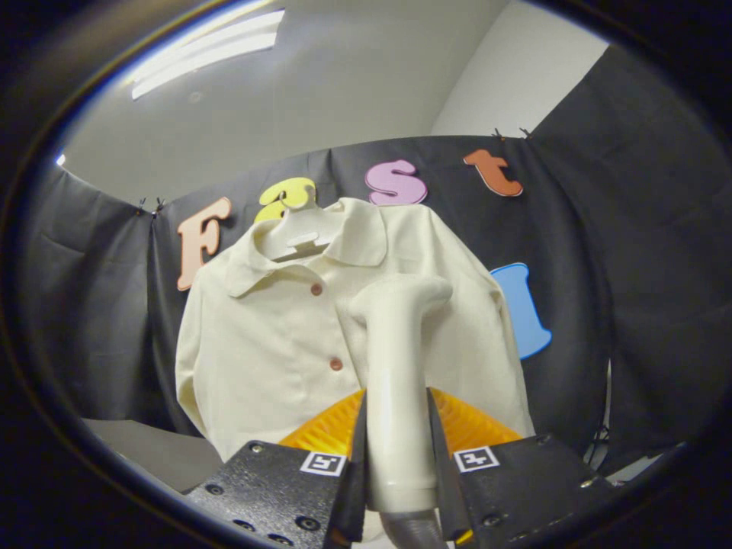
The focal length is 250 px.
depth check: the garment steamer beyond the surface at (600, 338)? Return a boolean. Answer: false
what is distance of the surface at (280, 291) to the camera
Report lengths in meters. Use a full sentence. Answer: The surface at (280, 291) has a depth from the camera of 0.291 metres.
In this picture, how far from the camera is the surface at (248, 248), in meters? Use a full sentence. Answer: The surface at (248, 248) sits 0.310 metres from the camera.
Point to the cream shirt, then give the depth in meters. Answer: (265, 344), 0.265 metres
